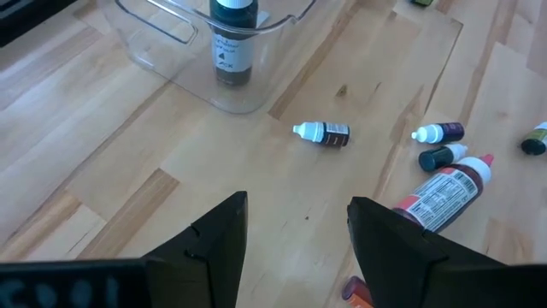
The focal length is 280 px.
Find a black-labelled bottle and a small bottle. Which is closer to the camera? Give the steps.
Black-labelled bottle: at (236, 43), depth ~ 21.6 cm
Small bottle: at (443, 132), depth ~ 25.6 cm
Depths: 21.6 < 25.6
Answer: black-labelled bottle
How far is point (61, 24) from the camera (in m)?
0.27
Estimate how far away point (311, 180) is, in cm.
23.8
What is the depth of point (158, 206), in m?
0.21
